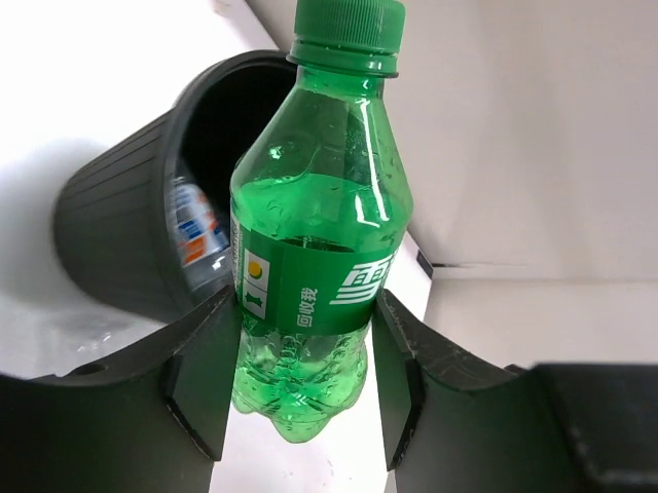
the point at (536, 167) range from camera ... 70.5 cm
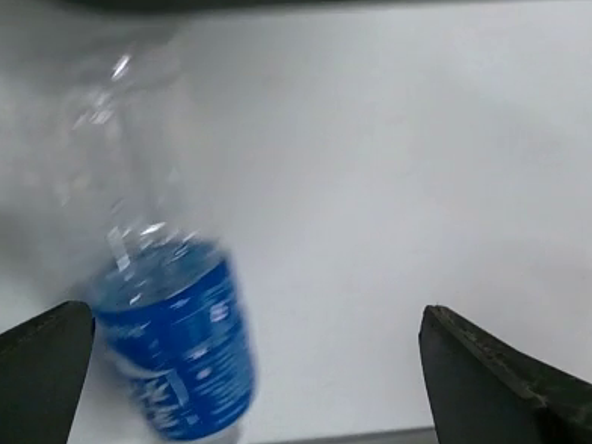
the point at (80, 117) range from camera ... 25.1 cm
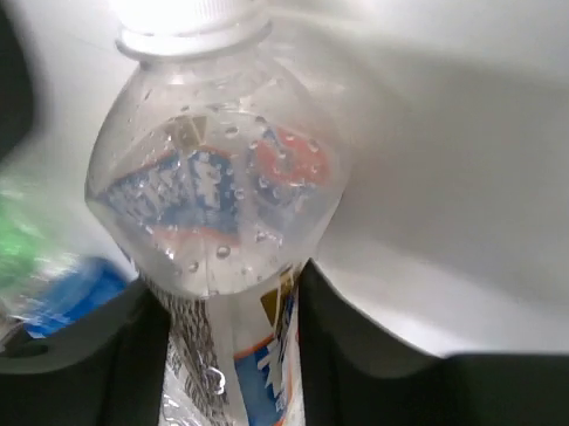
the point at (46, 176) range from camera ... 27.1 cm
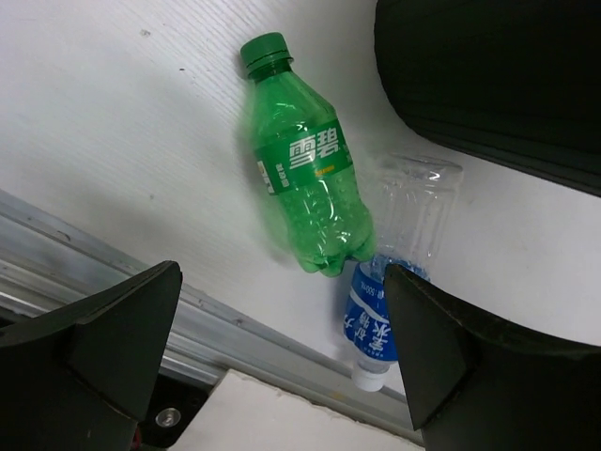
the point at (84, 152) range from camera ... 23.6 cm
